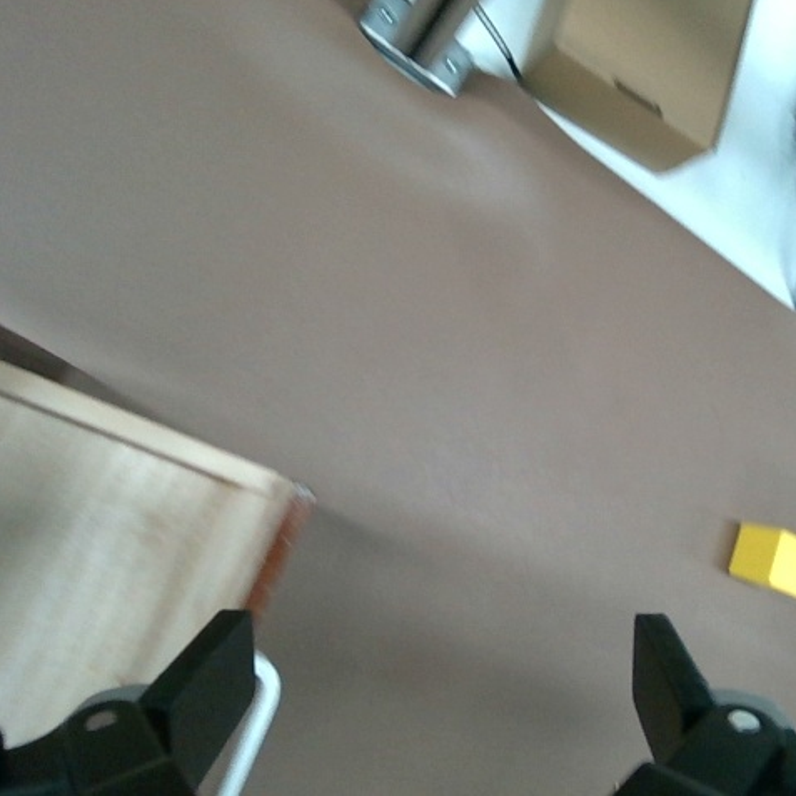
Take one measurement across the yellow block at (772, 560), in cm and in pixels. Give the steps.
Physical size ≈ 5.2 cm
Edge pixels: (764, 585), (784, 530)
Apparent size = √((784 - 764)² + (585 - 530)²) = 59 px
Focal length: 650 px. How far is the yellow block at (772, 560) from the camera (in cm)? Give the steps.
Depth = focal length × physical size / apparent size = 650 × 5.2 / 59 = 57.3 cm
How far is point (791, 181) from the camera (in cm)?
66.3
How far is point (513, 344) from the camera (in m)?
0.520
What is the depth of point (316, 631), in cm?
44.7
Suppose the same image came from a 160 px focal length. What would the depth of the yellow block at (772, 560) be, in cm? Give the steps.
Depth = focal length × physical size / apparent size = 160 × 5.2 / 59 = 14.1 cm
